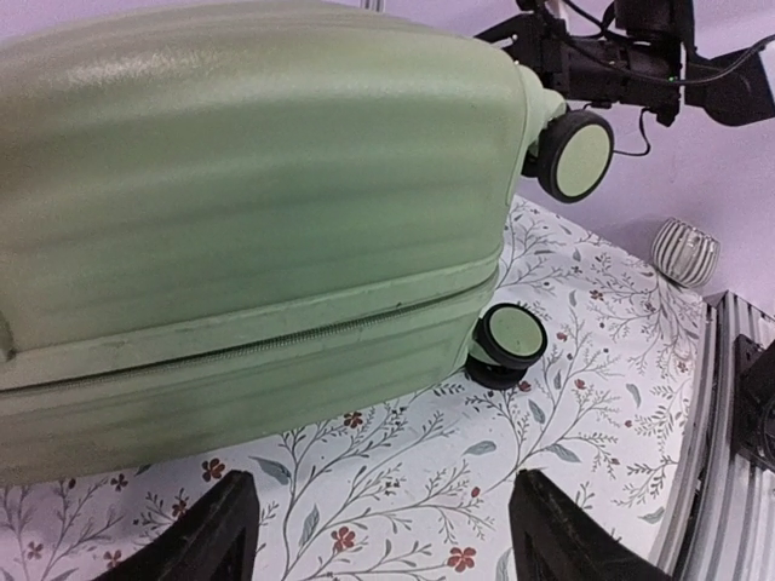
Query: Sweeping your gaze from the left side of the picture, which of the wheel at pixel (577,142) or the luggage would you notice earlier?
Result: the luggage
Query: Spin the picture half a turn in its own plane. Which side of the luggage is the wheel on then, left or right?
Result: left
